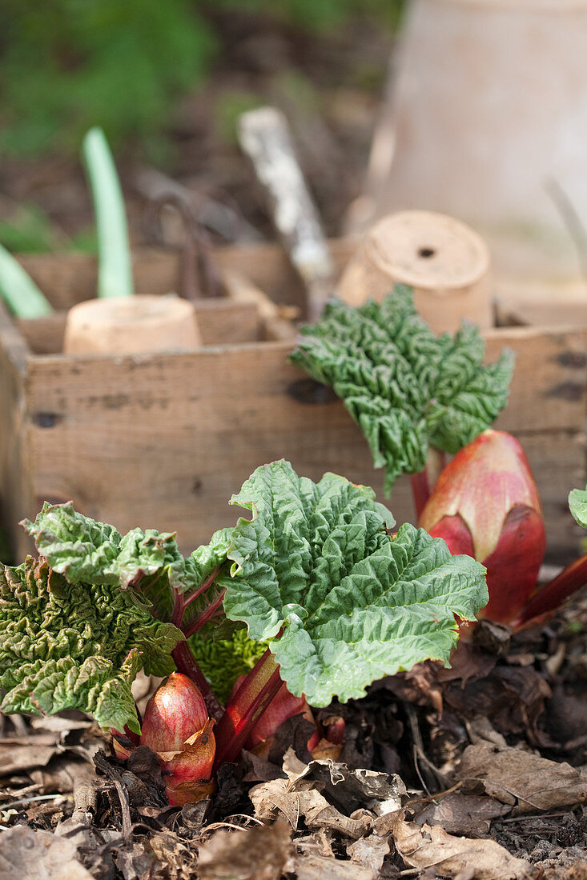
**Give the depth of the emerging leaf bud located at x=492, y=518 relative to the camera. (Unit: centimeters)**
Roughly 76.1 centimeters

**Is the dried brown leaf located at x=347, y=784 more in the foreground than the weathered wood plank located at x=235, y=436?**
Yes

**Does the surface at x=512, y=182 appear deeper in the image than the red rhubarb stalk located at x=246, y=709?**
Yes

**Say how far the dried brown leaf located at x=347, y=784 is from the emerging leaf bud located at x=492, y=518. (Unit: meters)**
Roughly 0.169 meters

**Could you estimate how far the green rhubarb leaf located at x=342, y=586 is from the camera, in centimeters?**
Roughly 67.9 centimeters

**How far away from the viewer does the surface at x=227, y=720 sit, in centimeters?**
Roughly 70.7 centimeters

